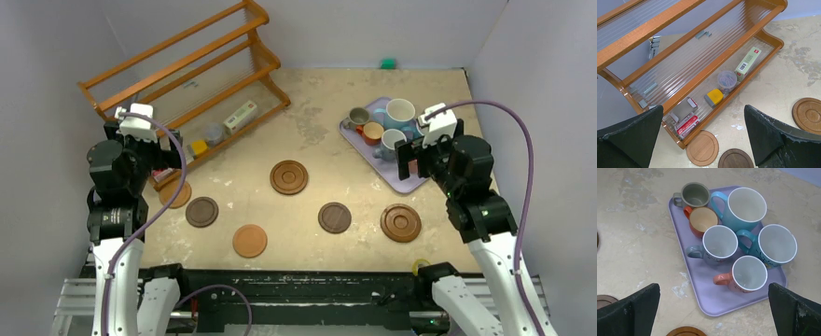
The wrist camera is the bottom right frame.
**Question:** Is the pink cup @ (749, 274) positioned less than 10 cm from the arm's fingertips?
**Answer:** No.

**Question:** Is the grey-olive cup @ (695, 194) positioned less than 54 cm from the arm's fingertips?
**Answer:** Yes.

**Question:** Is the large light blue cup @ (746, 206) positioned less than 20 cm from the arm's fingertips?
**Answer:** No.

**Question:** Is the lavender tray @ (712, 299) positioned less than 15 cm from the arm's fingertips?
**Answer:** No.

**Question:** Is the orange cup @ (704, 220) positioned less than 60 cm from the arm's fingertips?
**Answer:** Yes.

